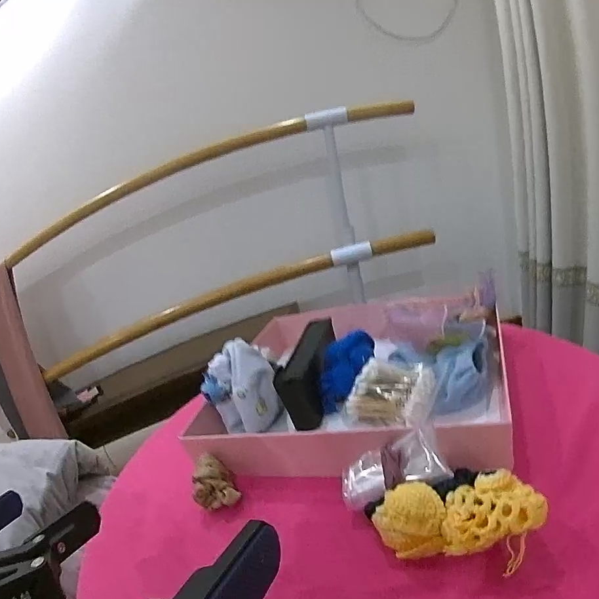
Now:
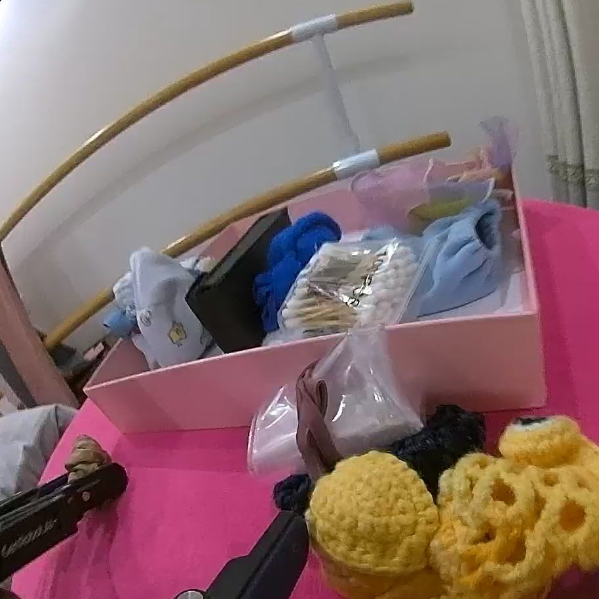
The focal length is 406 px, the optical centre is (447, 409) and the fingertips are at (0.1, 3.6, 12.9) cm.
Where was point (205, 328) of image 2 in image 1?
[284, 406]
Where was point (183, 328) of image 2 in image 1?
[265, 403]
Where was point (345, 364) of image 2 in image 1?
[413, 443]
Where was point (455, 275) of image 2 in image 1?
[460, 390]
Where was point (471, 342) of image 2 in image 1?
[477, 436]
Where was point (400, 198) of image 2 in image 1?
[424, 332]
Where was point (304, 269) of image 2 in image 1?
[359, 375]
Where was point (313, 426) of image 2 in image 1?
[396, 474]
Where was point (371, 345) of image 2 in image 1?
[427, 434]
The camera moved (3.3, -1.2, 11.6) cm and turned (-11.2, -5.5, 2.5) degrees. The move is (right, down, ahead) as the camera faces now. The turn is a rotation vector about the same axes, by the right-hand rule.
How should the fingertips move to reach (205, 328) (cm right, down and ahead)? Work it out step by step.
Match in image 1: (284, 406)
Lens distortion: too large to triangulate
Estimated depth ≈ 19.0 cm
Right of the camera ≈ -13.3 cm
Down from the camera ≈ -4.5 cm
Offset = (right, down, depth) - fingertips = (-13.3, -4.5, 19.0) - (0.1, 3.6, 12.9) = (-13.4, -8.1, 6.1) cm
Between the fingers? no
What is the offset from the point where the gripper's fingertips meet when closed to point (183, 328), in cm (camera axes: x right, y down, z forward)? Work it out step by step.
Match in image 1: (265, 403)
Lens distortion: too large to triangulate
Estimated depth ≈ 19.2 cm
Right of the camera ≈ -15.0 cm
Down from the camera ≈ -4.7 cm
Offset = (right, down, depth) - fingertips = (-15.0, -4.7, 19.2) - (0.1, 3.6, 12.9) = (-15.1, -8.3, 6.3) cm
Between the fingers? no
